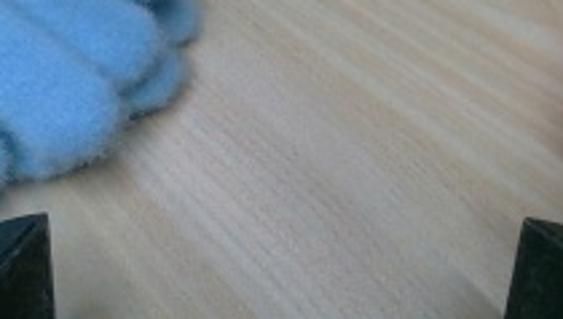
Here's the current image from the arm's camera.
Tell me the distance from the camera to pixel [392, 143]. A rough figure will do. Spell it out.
One hundred twenty-seven millimetres

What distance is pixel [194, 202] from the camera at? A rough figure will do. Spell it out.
One hundred fourteen millimetres

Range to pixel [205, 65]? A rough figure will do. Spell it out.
One hundred thirty-four millimetres

